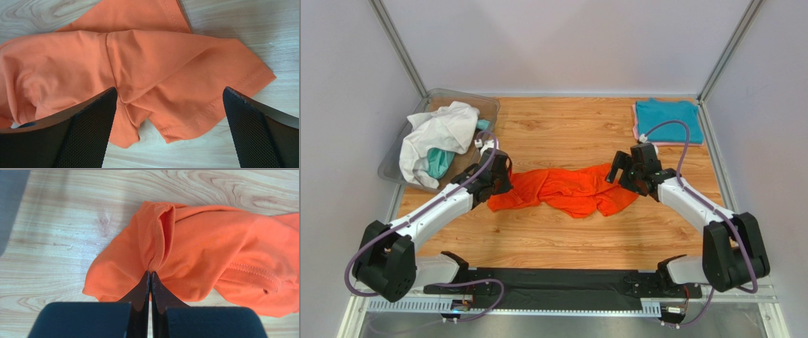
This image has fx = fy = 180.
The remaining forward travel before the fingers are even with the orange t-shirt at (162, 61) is 4.4 cm.
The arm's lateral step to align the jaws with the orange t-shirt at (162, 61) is 0.8 cm left.
